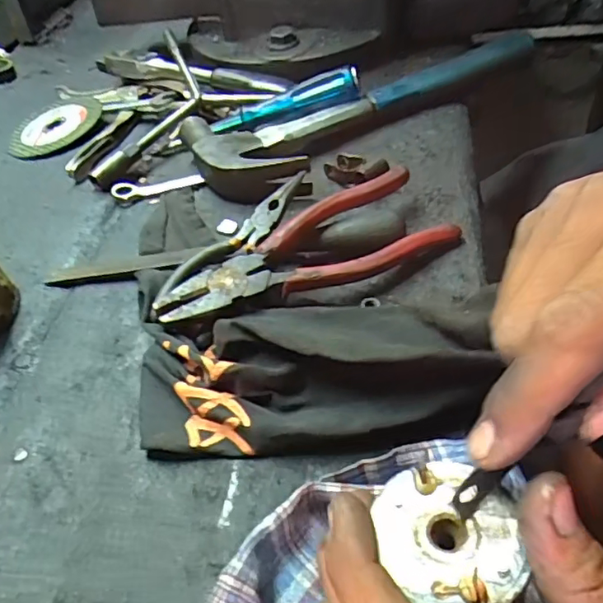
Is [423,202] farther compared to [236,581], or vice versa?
[423,202]

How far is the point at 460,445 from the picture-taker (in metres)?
0.271

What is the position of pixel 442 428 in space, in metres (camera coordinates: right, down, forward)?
(0.071, 0.064, 0.282)

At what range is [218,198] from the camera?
0.453m

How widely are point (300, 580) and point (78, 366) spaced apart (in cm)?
19.0

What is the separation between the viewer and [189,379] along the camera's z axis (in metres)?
0.307

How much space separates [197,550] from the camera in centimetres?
26.1

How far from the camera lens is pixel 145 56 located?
1.980 ft

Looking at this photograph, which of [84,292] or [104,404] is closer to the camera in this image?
[104,404]

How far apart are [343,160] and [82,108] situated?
0.984 ft

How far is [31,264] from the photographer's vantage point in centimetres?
42.1

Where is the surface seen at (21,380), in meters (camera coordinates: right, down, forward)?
(-0.171, 0.048, 0.341)

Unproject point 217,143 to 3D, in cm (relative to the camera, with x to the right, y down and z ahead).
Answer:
(-6.8, -12.6, 45.3)

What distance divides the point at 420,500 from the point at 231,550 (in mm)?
117

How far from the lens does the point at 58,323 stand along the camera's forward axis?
37.3 cm

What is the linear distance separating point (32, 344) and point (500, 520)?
0.305 meters

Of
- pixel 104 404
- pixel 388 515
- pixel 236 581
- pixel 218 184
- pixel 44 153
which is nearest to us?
pixel 388 515

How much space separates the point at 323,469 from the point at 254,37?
47.4cm

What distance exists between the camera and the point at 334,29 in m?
0.590

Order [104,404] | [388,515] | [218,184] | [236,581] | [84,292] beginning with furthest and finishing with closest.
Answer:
1. [218,184]
2. [84,292]
3. [104,404]
4. [236,581]
5. [388,515]

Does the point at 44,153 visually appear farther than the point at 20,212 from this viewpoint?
Yes

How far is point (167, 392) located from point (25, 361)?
0.107 meters

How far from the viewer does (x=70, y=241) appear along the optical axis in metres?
0.436
